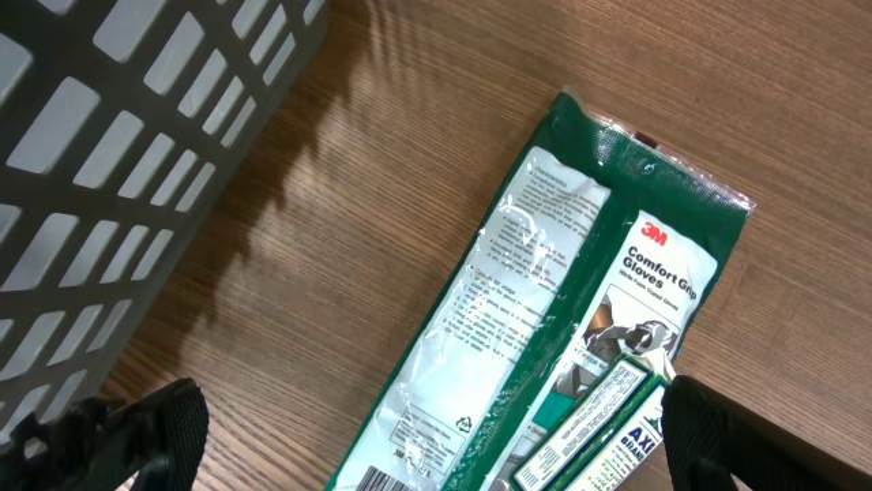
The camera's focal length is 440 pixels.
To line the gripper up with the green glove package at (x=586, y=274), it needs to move 3.2 inches to the right.
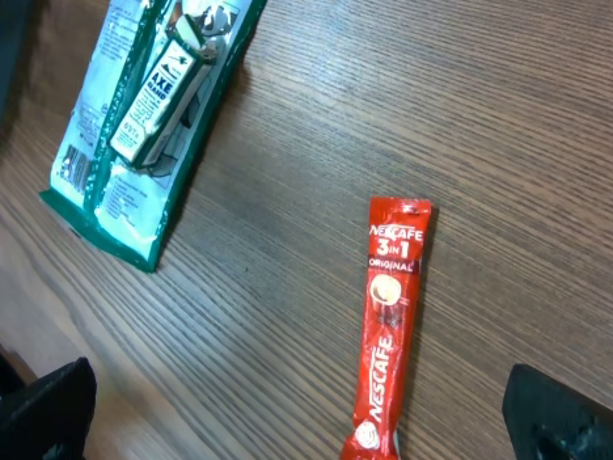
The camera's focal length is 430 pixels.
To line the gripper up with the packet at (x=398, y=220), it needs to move 2.1 inches to the right.
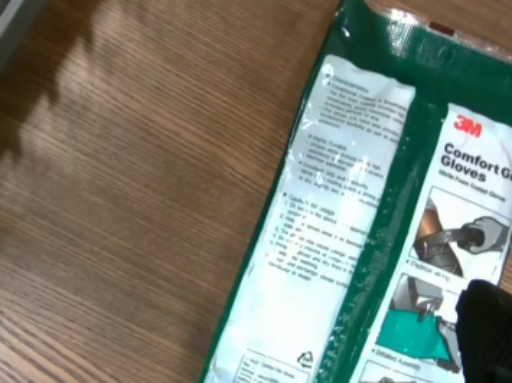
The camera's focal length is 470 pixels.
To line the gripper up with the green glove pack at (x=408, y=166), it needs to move 3.9 inches to the right.
